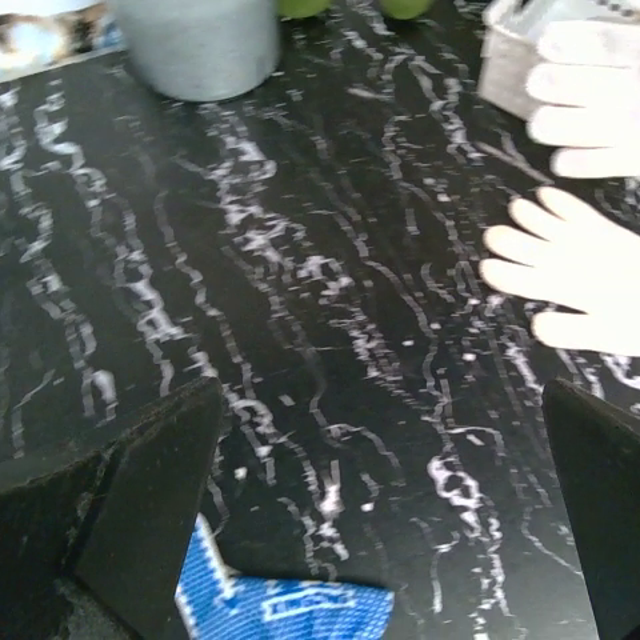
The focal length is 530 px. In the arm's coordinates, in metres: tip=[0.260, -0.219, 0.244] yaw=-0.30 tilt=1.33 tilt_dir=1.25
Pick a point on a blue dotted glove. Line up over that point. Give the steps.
Blue dotted glove: pixel (222, 606)
Where the gripper would land: (349, 503)
Gap right in the image: about -0.074 m
Gap up in the image: about -0.064 m
Image right, in the arm's axes = (cos(yaw), sin(yaw)) = (cos(-0.30), sin(-0.30)) = (0.955, -0.296)
Image up, in the arm's axes = (-sin(yaw), cos(yaw)) = (0.296, 0.955)
Move = gap right * image right + gap up * image up = -0.074 * (0.955, -0.296) + (-0.064) * (0.296, 0.955) = (-0.090, -0.039) m
Goal = tip + move = (0.260, -0.219) + (-0.090, -0.039) = (0.170, -0.258) m
Length of the move = sqrt((-0.090)^2 + (-0.039)^2) = 0.098 m
Lined up already (within 0.02 m)? 0.098 >= 0.02, so no
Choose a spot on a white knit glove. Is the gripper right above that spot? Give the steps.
White knit glove: pixel (610, 86)
Where the gripper would land: (349, 503)
Gap right in the image: about 0.158 m
Gap up in the image: about 0.250 m
Image right, in the arm's axes = (cos(yaw), sin(yaw)) = (cos(-0.30), sin(-0.30)) = (0.955, -0.296)
Image up, in the arm's axes = (-sin(yaw), cos(yaw)) = (0.296, 0.955)
Move = gap right * image right + gap up * image up = 0.158 * (0.955, -0.296) + 0.250 * (0.296, 0.955) = (0.225, 0.192) m
Goal = tip + move = (0.260, -0.219) + (0.225, 0.192) = (0.485, -0.027) m
Length of the move = sqrt(0.225^2 + 0.192^2) = 0.296 m
Lined up (within 0.02 m)? 0.296 >= 0.02, so no
